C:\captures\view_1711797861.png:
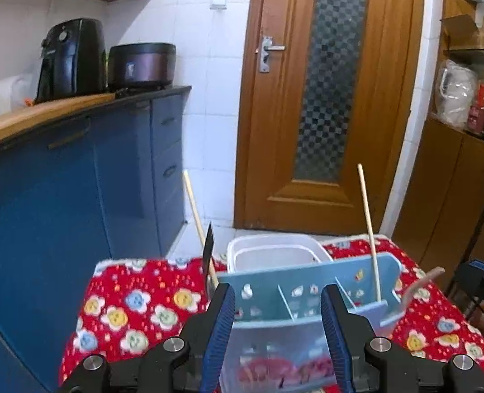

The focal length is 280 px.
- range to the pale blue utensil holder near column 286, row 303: 247 millimetres
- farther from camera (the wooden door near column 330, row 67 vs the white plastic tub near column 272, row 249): the wooden door
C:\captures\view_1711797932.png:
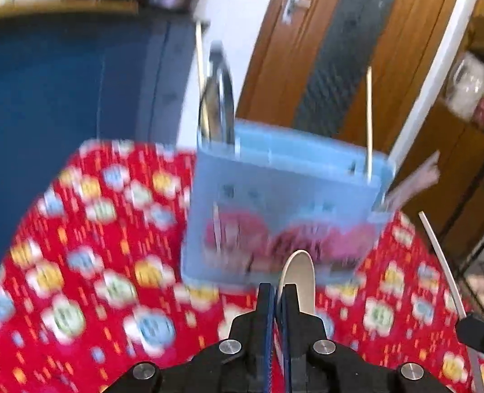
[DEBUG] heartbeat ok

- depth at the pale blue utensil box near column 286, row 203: 208 millimetres
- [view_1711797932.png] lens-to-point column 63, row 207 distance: 298 millimetres
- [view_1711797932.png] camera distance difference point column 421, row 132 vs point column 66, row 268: 934 millimetres
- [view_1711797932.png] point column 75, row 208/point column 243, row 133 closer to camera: point column 243, row 133
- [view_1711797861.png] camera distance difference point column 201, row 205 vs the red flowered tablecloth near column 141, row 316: 1285 millimetres
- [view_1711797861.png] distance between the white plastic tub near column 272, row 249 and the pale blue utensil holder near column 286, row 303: 153 millimetres
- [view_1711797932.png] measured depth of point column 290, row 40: 1200 millimetres
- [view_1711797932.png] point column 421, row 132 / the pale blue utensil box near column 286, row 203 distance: 1318 millimetres
